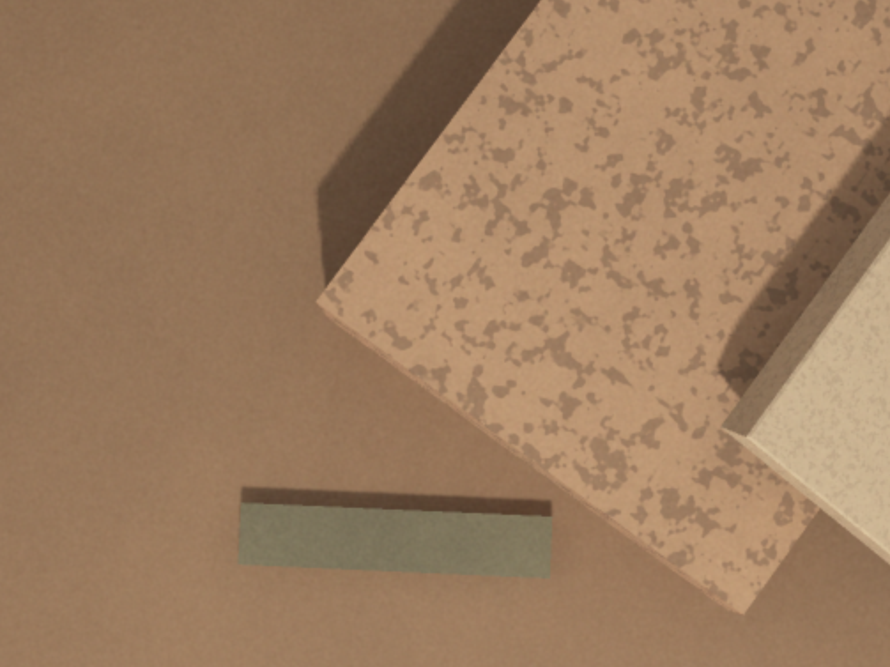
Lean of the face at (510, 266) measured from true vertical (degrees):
90
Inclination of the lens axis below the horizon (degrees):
83
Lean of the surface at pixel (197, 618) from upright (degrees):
90
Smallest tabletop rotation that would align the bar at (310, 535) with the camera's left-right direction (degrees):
3
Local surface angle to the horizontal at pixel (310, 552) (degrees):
0
